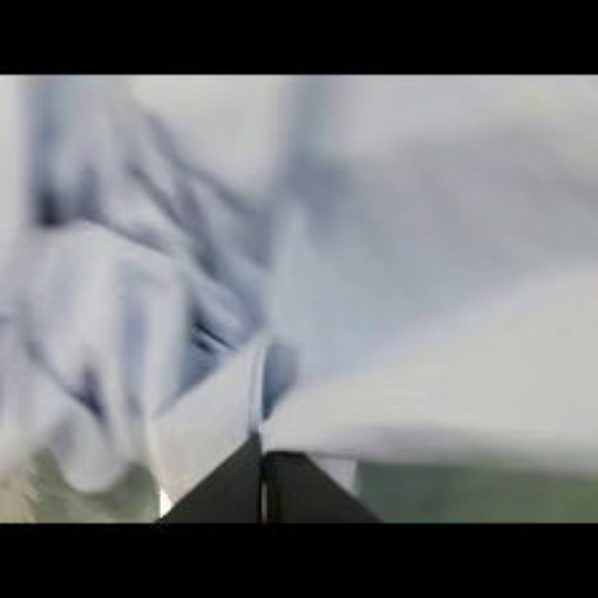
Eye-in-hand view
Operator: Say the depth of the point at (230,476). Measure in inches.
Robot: around 6.1in
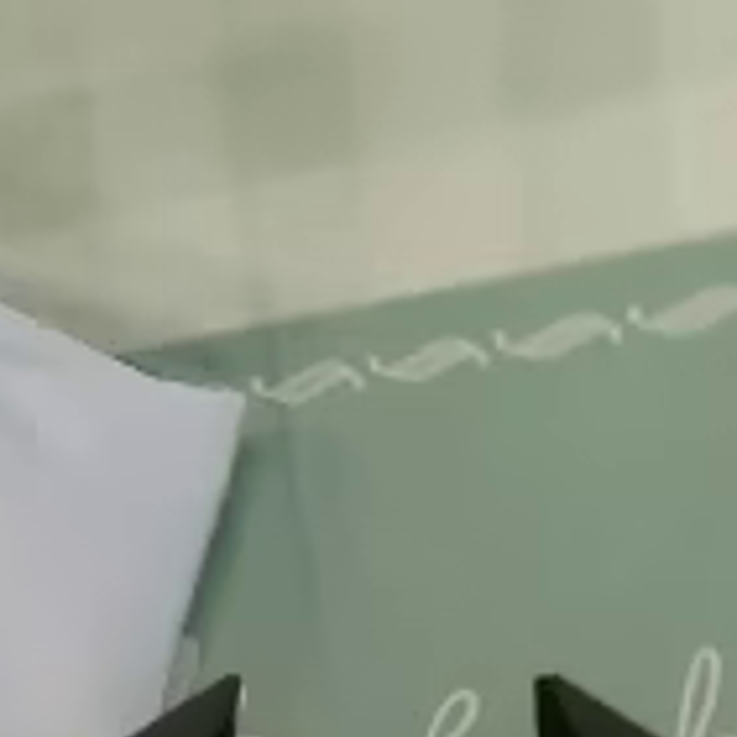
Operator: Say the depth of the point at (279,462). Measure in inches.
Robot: around 13.7in
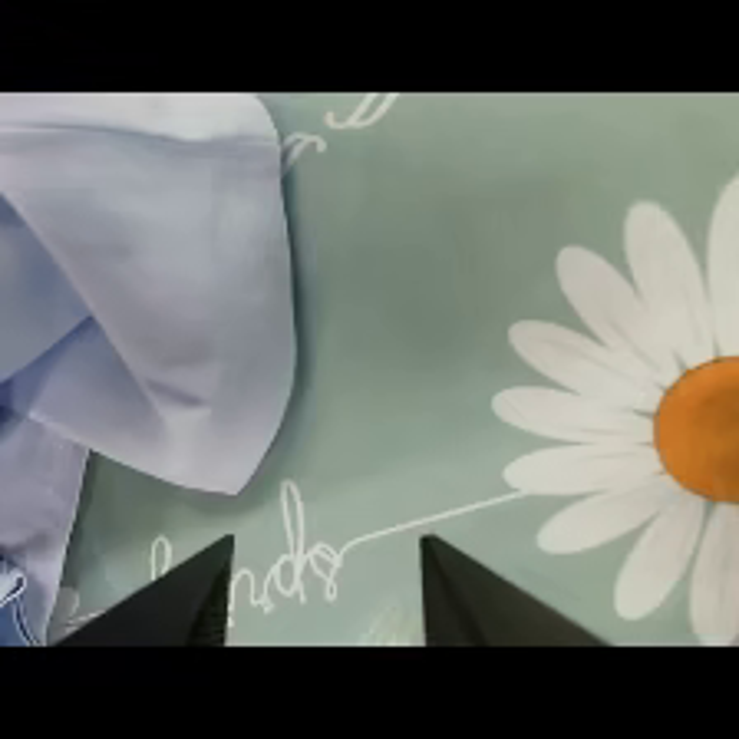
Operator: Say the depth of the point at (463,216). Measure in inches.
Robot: around 8.3in
